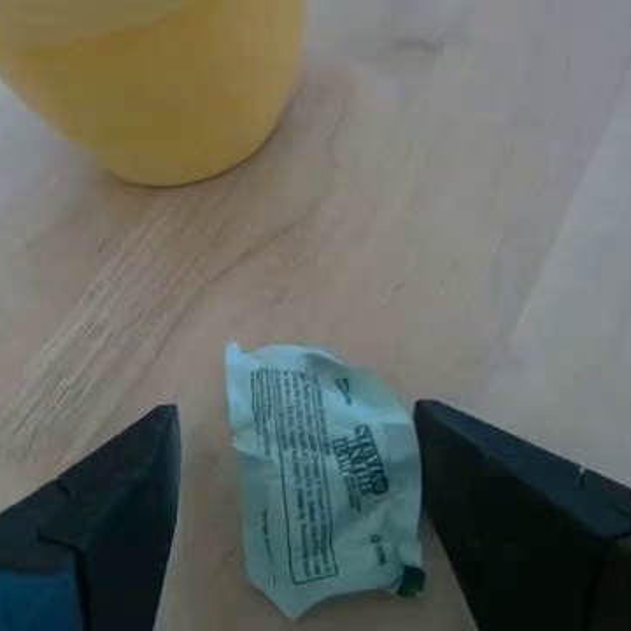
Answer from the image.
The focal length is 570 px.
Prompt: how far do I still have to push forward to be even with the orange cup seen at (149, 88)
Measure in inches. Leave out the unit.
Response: 1.3

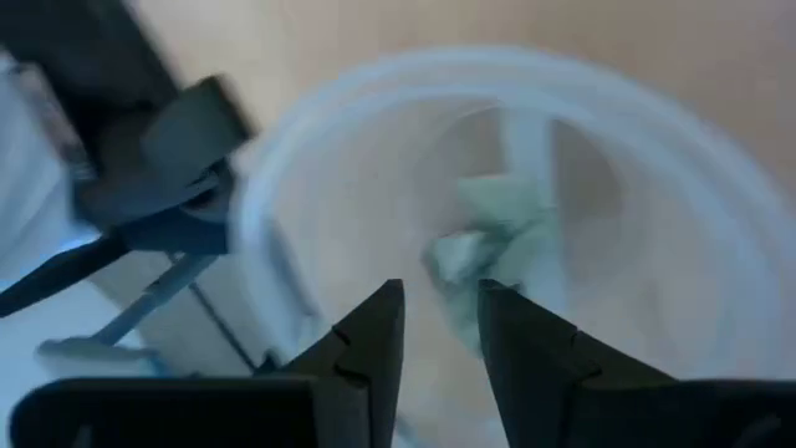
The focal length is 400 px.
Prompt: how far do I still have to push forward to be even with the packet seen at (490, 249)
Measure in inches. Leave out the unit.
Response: 1.0

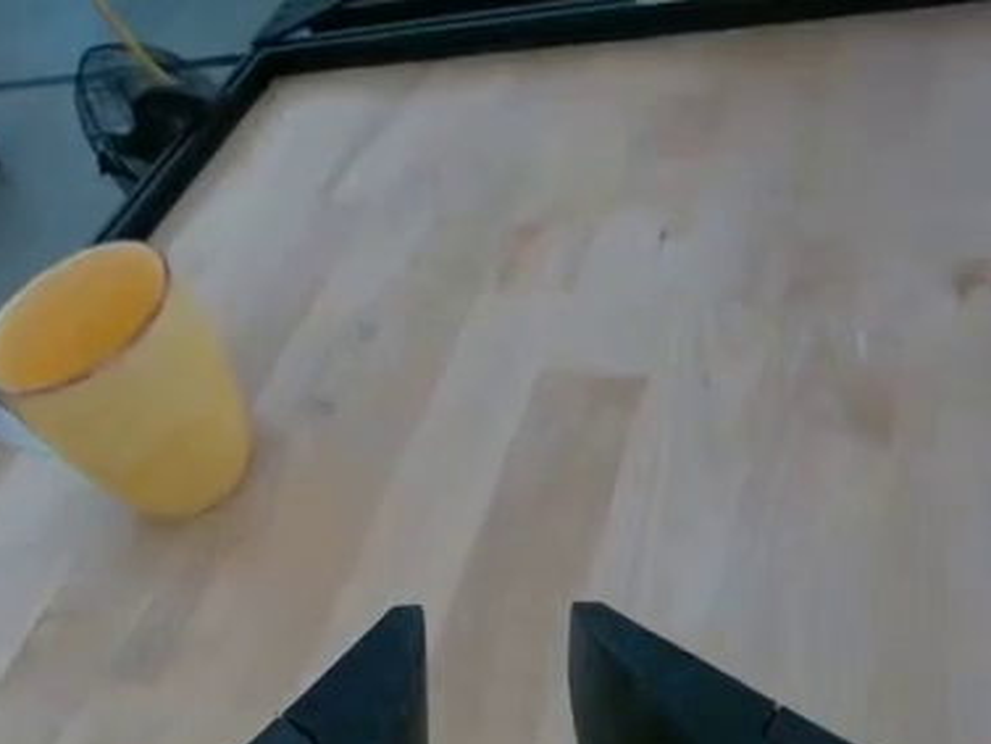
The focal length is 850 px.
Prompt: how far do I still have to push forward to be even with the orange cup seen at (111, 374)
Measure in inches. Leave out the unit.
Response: 8.3

